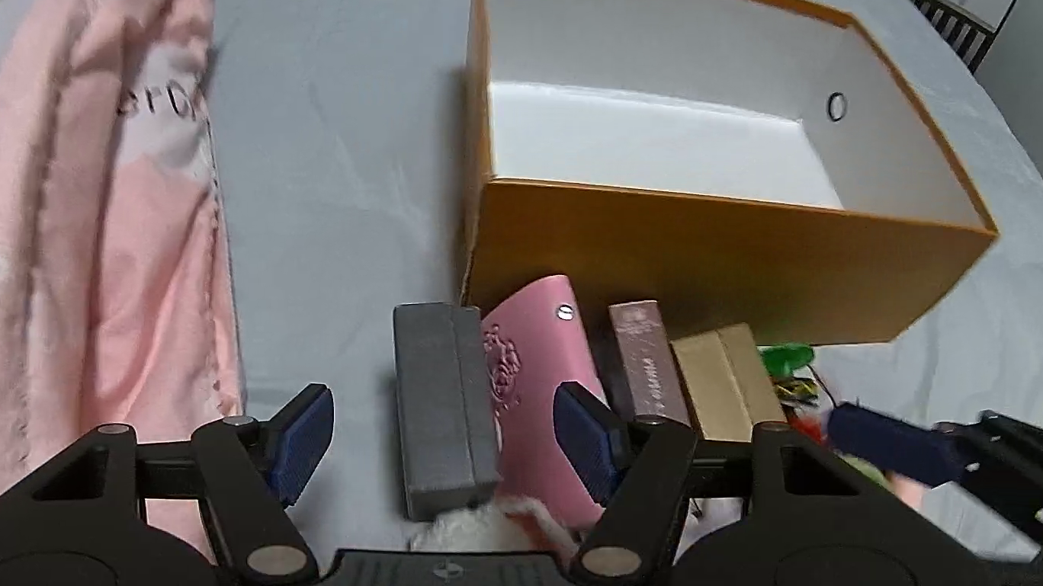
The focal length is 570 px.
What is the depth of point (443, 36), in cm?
44.8
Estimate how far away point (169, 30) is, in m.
0.315
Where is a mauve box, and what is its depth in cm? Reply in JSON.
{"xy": [645, 364], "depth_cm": 22.8}
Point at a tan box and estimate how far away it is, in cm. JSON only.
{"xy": [730, 379], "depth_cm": 22.2}
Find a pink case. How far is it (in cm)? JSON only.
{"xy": [537, 383], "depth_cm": 21.5}
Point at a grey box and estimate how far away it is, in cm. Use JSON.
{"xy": [443, 405], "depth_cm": 20.5}
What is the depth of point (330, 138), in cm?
36.7
